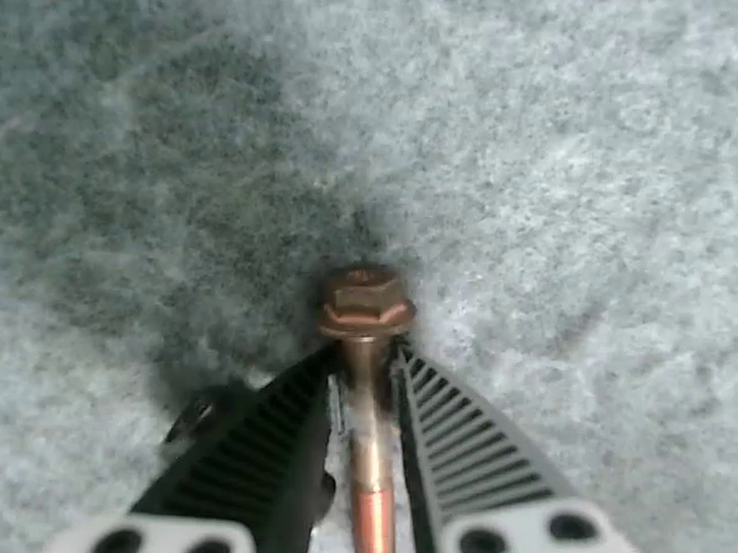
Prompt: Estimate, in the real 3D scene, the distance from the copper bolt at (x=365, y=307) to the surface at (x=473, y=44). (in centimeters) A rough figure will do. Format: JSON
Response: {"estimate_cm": 5}

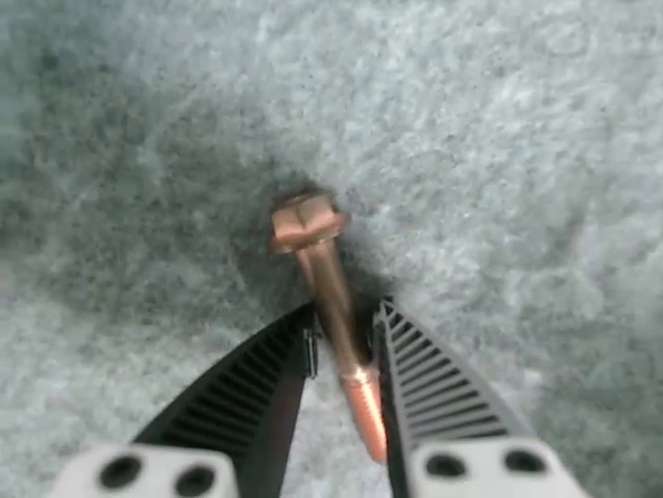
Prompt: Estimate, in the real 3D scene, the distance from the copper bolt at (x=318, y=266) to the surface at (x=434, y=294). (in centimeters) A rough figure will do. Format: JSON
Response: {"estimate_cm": 3}

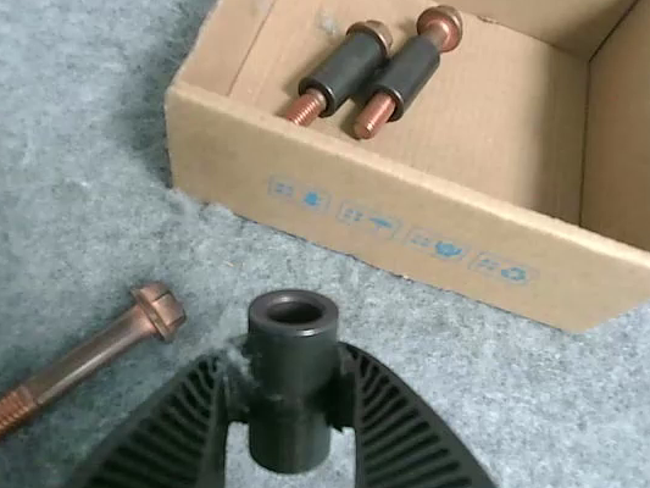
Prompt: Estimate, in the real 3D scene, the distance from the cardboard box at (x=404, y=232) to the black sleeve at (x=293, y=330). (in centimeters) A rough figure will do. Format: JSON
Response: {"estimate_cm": 7}

